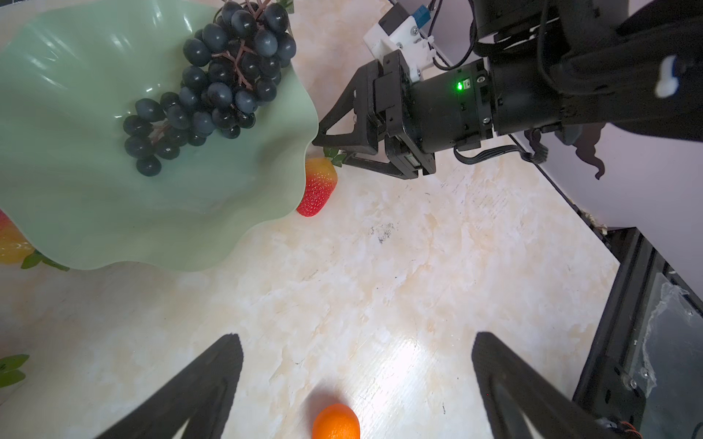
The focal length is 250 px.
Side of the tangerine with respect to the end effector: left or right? The answer is left.
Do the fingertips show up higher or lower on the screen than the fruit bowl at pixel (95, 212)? In the photo, the fingertips appear lower than the fruit bowl at pixel (95, 212).
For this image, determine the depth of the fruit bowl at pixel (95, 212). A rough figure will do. Estimated at 181 millimetres.
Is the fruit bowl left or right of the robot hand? For the fruit bowl, it's left.
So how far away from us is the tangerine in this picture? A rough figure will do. It's about 200 millimetres away.
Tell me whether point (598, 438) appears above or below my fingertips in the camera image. Point (598, 438) appears below the fingertips in the camera image.
